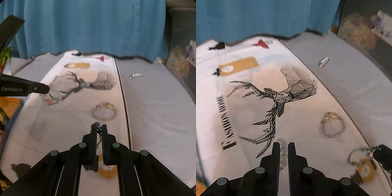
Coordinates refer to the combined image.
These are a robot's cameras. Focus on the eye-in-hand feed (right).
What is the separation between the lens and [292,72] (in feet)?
1.073

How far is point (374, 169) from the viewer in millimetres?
193

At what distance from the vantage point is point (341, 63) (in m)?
0.411

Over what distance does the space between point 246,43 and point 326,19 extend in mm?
353

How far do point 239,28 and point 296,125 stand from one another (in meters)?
0.351

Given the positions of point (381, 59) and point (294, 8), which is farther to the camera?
point (381, 59)

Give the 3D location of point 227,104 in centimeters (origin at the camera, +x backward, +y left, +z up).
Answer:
(-23.4, 13.8, -1.0)

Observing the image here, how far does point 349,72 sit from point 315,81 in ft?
0.499

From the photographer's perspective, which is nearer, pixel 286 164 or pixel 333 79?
pixel 286 164

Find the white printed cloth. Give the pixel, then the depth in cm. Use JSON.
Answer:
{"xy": [248, 130], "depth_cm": 20.9}

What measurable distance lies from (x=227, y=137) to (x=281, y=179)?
0.393 ft

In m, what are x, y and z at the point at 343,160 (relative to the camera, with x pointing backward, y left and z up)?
(-0.200, -0.097, -0.114)

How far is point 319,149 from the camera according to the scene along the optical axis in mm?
209

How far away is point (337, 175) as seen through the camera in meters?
0.181

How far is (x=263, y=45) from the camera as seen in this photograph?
40.3cm

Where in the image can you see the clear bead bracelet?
[283, 154]

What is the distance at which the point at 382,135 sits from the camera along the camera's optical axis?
9.87 inches

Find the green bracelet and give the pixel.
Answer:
[357,156]

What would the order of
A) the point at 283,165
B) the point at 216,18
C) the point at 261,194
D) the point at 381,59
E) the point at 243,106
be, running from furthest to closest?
1. the point at 381,59
2. the point at 216,18
3. the point at 243,106
4. the point at 283,165
5. the point at 261,194

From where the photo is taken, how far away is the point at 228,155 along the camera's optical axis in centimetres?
17.2
